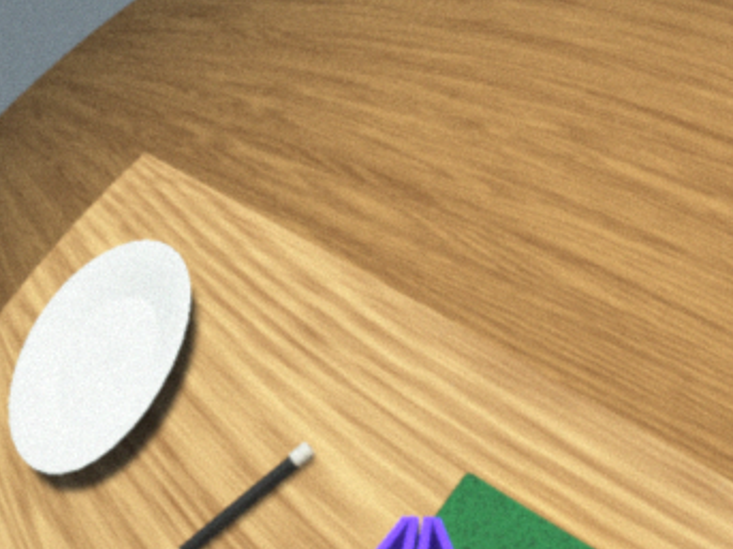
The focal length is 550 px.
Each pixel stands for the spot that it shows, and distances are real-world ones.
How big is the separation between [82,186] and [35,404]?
6.820 feet

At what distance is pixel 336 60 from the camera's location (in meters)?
1.984

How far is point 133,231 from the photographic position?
0.451 meters

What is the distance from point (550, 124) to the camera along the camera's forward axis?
4.580 ft

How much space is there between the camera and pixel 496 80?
1.596 m

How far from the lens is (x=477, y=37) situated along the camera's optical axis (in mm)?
1798

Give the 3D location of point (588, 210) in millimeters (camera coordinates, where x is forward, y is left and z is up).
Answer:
(1177, -494, 155)

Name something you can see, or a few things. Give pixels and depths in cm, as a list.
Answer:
- plate (99,355): 36.8 cm
- pencil (242,505): 25.6 cm

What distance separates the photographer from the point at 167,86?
2430 mm

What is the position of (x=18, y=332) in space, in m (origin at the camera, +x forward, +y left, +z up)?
(0.440, 0.321, -0.039)

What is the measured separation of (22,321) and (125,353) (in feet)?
0.578

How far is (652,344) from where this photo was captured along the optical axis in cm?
93.2

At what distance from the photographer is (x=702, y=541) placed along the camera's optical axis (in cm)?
17.8
